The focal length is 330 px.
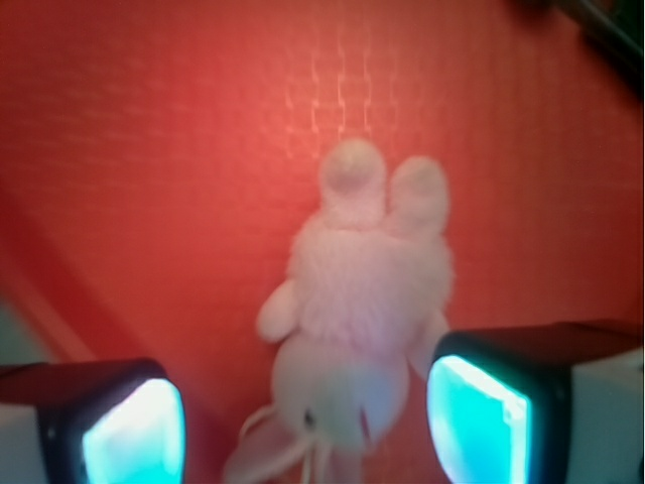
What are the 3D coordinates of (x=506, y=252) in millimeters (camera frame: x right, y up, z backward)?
(74, -2, -120)

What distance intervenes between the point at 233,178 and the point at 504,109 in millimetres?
100

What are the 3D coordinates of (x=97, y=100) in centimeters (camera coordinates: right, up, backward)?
(-7.6, 5.3, -11.6)

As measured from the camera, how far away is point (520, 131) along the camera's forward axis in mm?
115

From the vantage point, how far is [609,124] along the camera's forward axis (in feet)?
0.372

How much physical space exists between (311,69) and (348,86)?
1.4 cm

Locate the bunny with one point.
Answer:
[358,322]

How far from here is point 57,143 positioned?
0.117 m

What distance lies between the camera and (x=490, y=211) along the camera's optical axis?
0.390ft

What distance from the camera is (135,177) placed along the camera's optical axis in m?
0.118

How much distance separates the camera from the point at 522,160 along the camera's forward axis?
0.117 m

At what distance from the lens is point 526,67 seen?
4.44 inches

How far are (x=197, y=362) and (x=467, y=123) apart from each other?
132 mm

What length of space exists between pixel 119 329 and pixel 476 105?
15.5 centimetres

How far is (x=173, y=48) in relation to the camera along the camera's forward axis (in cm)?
11.3
